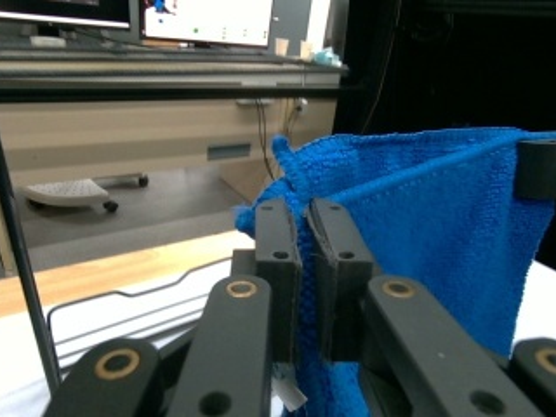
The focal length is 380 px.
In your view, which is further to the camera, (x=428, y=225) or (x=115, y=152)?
(x=115, y=152)

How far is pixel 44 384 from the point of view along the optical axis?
0.299 m

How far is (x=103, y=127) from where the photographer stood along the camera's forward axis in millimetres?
1301

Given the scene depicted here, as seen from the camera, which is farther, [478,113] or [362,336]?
[478,113]

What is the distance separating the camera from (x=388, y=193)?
110 millimetres

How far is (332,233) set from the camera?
0.079 m

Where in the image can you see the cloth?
[447,226]

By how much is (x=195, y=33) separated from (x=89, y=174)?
0.792 m

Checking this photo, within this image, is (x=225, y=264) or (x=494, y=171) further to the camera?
(x=225, y=264)

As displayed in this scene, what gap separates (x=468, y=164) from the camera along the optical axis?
0.136 metres

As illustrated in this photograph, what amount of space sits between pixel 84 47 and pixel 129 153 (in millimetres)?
395

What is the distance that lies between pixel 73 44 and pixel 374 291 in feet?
5.199

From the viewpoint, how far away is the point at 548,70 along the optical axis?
1176 mm

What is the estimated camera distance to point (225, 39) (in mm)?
1720

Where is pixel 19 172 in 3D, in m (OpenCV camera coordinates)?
(-0.862, -0.119, 1.203)

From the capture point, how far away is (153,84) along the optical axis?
1.027 meters

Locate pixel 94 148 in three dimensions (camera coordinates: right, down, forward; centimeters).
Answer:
(-65.9, -21.6, 131.4)

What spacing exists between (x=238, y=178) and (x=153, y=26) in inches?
34.64
